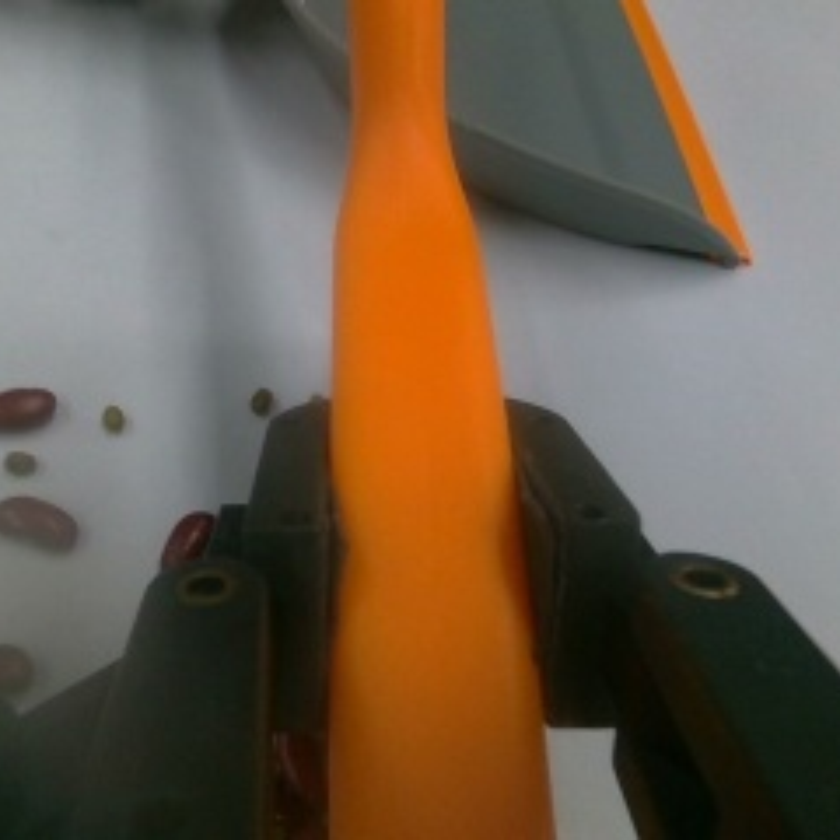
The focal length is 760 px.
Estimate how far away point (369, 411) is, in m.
0.089
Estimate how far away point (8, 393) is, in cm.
15.7
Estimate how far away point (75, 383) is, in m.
0.165
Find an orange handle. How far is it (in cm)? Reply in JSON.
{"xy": [421, 526], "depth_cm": 8.1}
